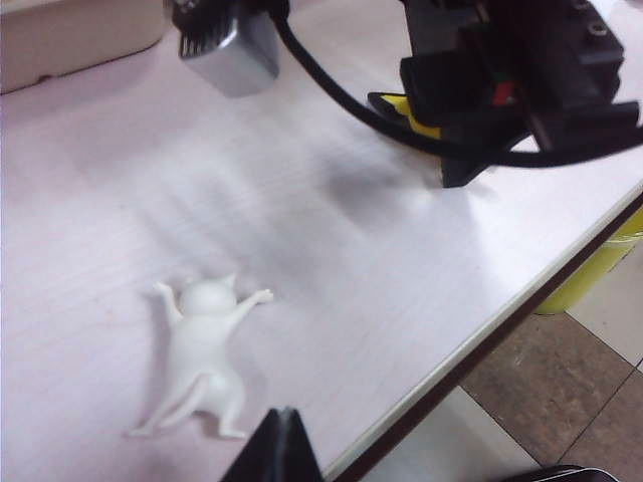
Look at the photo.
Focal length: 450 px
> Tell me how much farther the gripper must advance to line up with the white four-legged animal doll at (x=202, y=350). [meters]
Still 0.047 m.
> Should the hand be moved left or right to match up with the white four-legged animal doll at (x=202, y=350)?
Confirmed: left.
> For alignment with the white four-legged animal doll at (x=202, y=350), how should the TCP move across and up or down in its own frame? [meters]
Move 0.032 m left and 0.023 m down.
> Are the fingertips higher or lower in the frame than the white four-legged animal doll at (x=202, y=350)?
The fingertips are lower in the frame.
